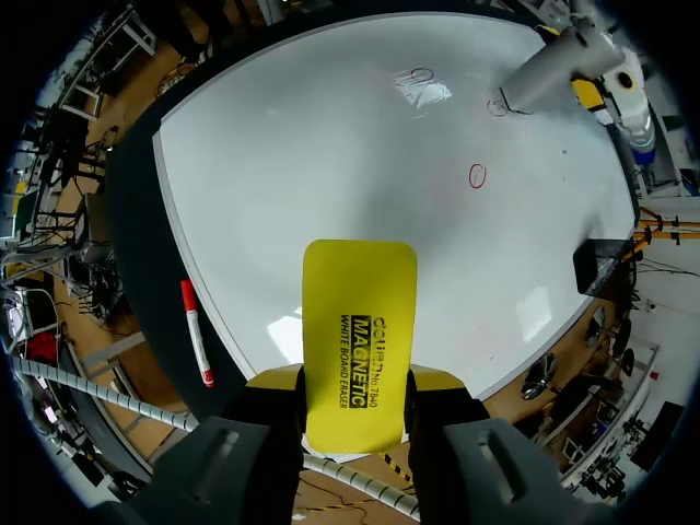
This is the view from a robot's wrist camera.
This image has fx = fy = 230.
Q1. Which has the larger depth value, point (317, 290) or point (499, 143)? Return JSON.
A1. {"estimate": "point (499, 143)"}

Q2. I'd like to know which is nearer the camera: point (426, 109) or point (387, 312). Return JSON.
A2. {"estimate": "point (387, 312)"}

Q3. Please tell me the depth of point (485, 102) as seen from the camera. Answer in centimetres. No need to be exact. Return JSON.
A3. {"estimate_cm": 21}

